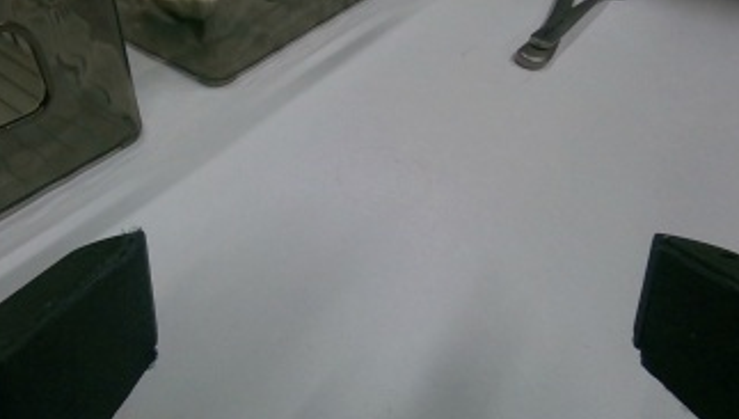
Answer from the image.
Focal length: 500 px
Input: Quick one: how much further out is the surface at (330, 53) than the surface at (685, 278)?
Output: 19.2 cm, approximately.
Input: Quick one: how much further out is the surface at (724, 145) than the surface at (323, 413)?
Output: 11.9 cm, approximately.
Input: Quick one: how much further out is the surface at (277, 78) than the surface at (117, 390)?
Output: 17.4 cm, approximately.
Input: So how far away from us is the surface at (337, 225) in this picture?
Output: 18.9 cm or so.
